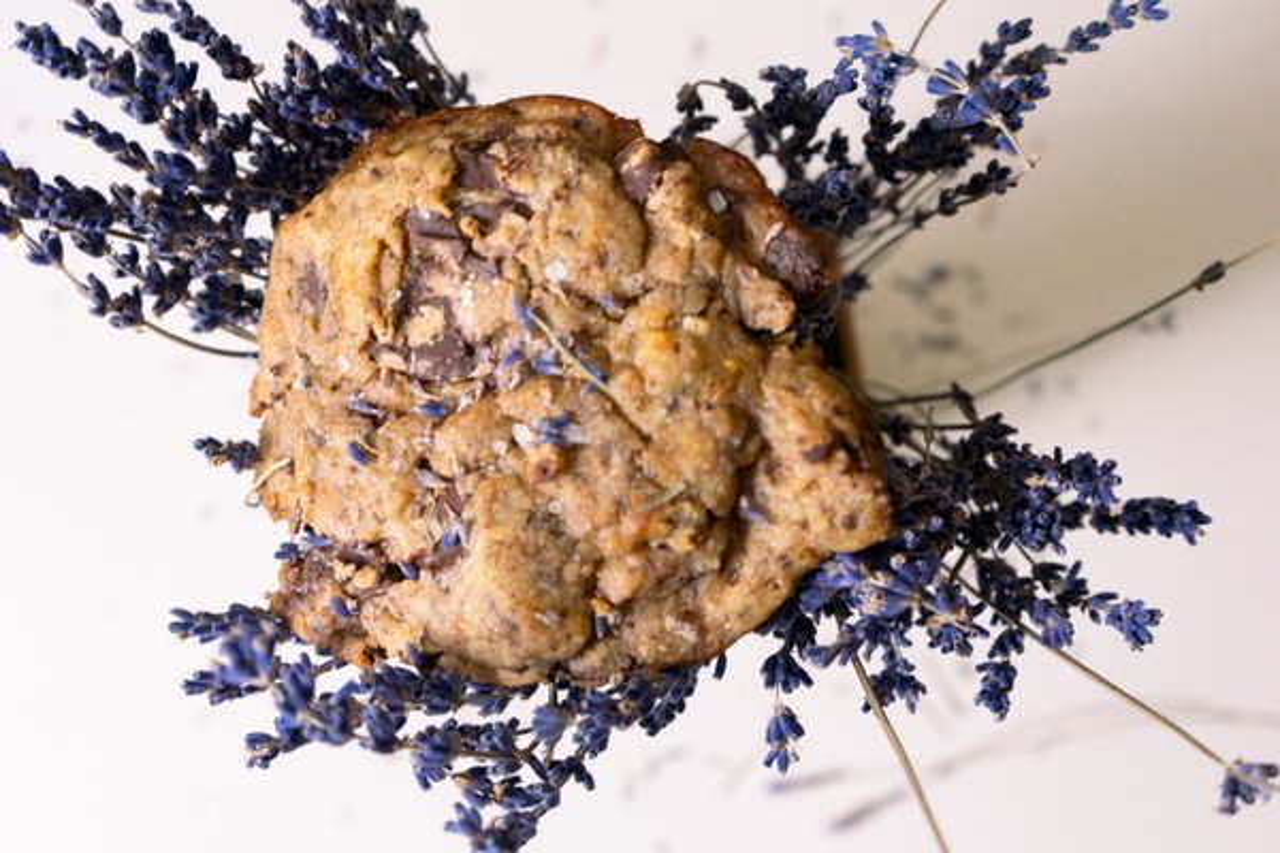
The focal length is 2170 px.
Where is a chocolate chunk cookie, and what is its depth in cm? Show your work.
Pixel: (551, 401)
Edge pixels: (265, 316), (884, 500)
Apparent size = √((884 − 265)² + (500 − 316)²) = 646 px
Real size ≈ 9.4 cm
Distance from the camera = focal length × real size / apparent size = 2170 × 9.4 / 646 = 31.6 cm
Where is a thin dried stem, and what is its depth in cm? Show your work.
Pixel: (1101, 681)
Edge pixels: (956, 578), (1232, 768)
Apparent size = √((1232 − 956)² + (768 − 578)²) = 335 px
Real size ≈ 4.7 cm
Distance from the camera = focal length × real size / apparent size = 2170 × 4.7 / 335 = 30.4 cm
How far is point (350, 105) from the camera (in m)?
0.344
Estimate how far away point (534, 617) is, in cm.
31.3
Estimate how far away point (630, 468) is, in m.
0.311
